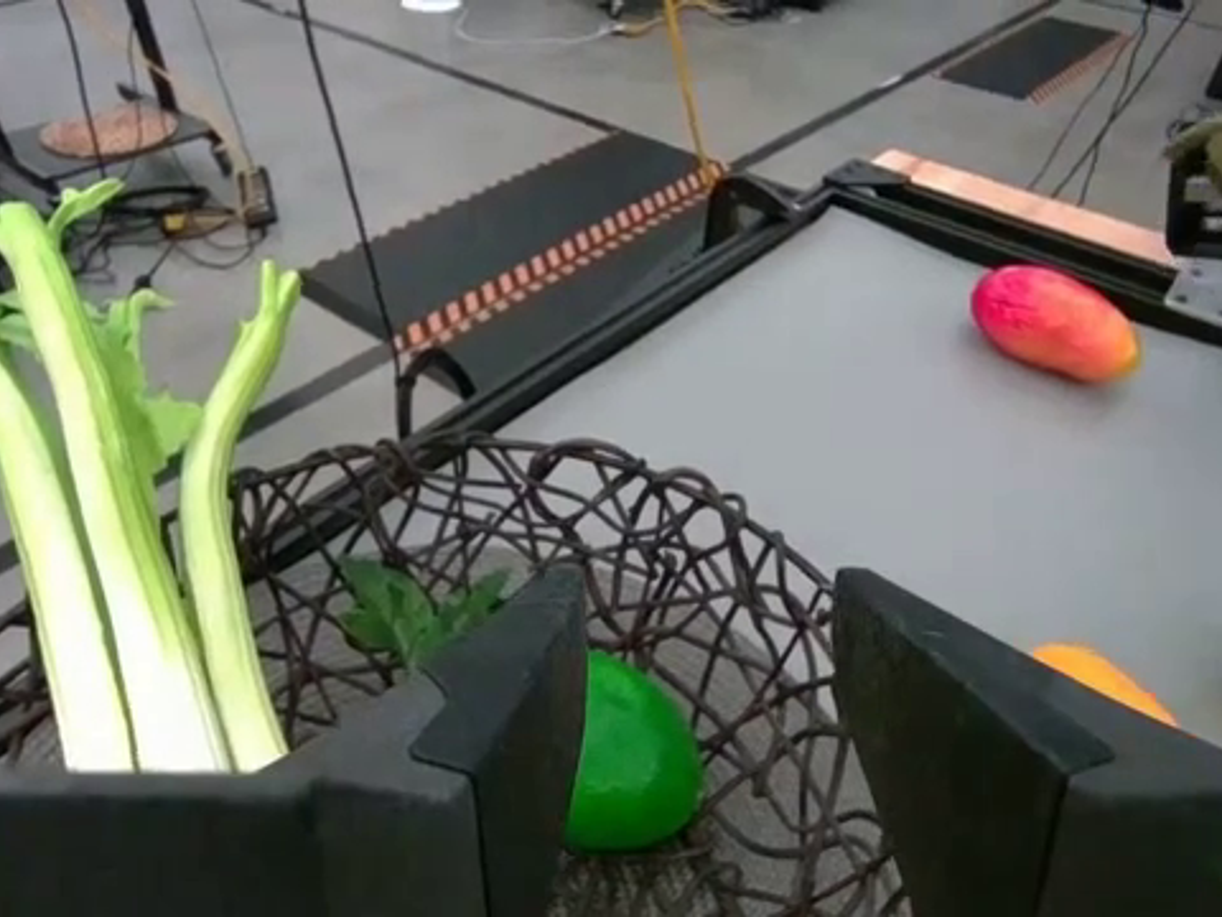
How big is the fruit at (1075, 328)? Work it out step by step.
Real size ≈ 10.9 cm
Opposite edges: (974, 295), (1138, 350)
Size in the image = √((1138 - 974)² + (350 - 295)²) = 173 px
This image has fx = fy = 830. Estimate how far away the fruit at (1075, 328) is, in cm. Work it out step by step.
Depth = focal length · real size / size in the image = 830 · 10.9 / 173 = 52.3 cm
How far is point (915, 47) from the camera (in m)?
3.924
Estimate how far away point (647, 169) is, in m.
2.791
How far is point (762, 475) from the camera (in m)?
0.481
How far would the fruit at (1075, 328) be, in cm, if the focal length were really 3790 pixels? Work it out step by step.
Depth = focal length · real size / size in the image = 3790 · 10.9 / 173 = 238.8 cm
